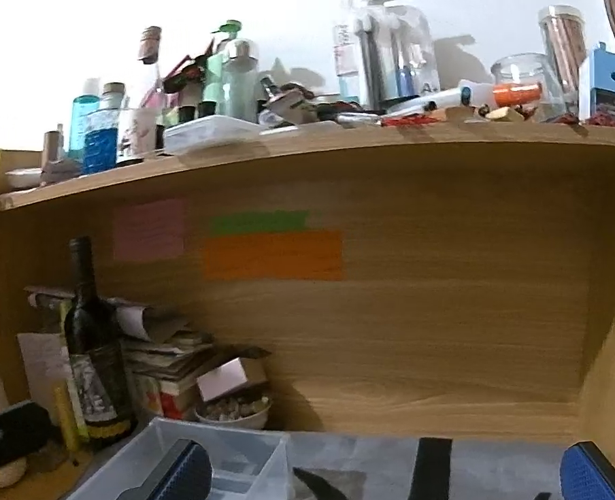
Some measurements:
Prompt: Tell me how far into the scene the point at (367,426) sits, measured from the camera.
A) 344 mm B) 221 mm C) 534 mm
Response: C) 534 mm

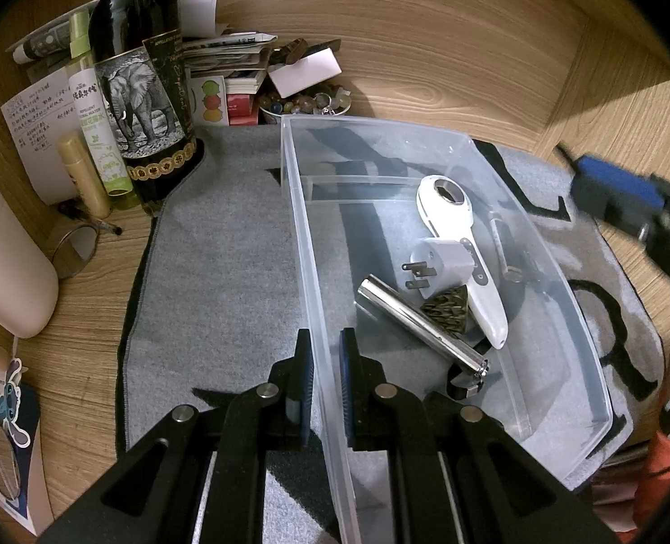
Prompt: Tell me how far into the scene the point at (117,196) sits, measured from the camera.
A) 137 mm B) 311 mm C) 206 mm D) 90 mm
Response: C) 206 mm

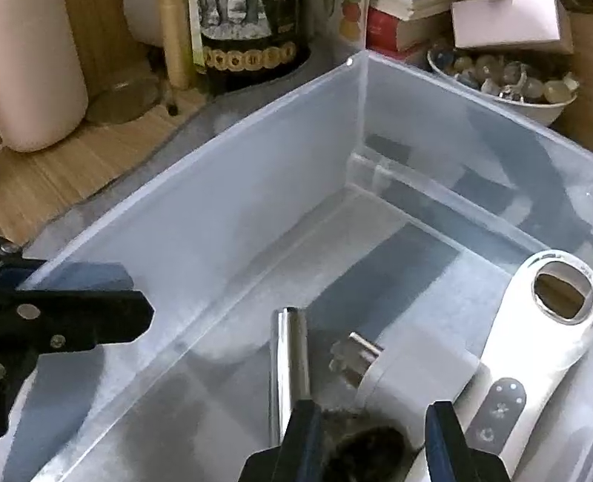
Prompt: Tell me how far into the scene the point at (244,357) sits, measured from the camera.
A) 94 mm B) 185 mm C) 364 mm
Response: B) 185 mm

